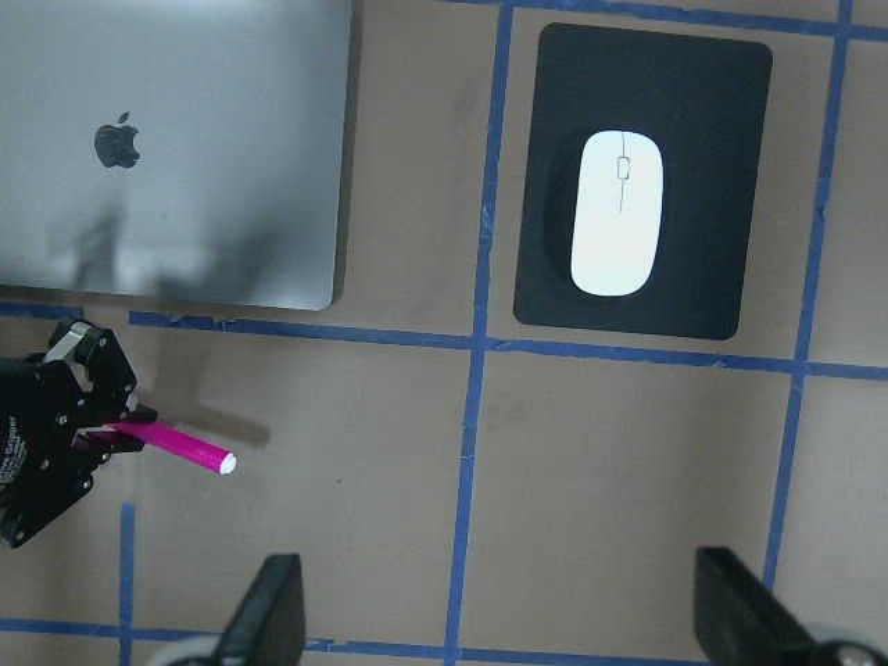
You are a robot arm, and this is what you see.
- Determine whether the mouse at (x=618, y=214) is narrower than 8.9 centimeters.
- Yes
- Need to know how long the mouse at (x=618, y=214) is before moving on. Report lengths in cm.
- 11 centimeters
- Looking at this photo, what's the depth of the mouse at (x=618, y=214)? Report lengths in cm.
- 44 centimeters
